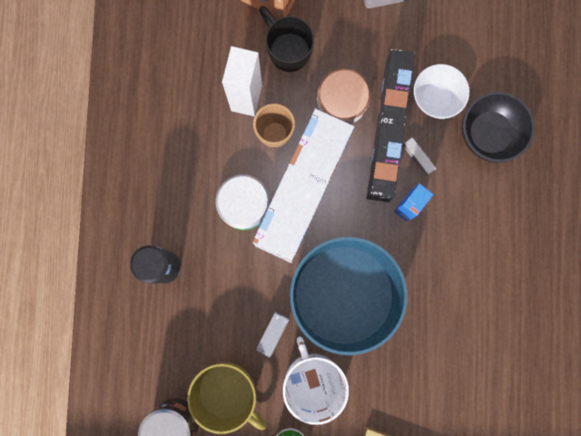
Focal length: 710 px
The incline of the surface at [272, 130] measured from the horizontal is 1°.
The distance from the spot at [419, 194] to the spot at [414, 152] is 0.109 meters.
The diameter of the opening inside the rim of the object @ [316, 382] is 0.089 meters.
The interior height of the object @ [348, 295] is 0.086 meters.
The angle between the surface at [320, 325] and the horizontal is 0°.
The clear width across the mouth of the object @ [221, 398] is 0.093 meters.
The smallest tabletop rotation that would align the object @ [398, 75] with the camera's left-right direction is 81°.
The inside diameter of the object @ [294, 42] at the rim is 0.072 meters.
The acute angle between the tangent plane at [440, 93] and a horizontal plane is 0°.
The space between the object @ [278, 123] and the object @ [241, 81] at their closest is 0.014 meters.
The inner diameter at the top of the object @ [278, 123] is 0.056 meters.
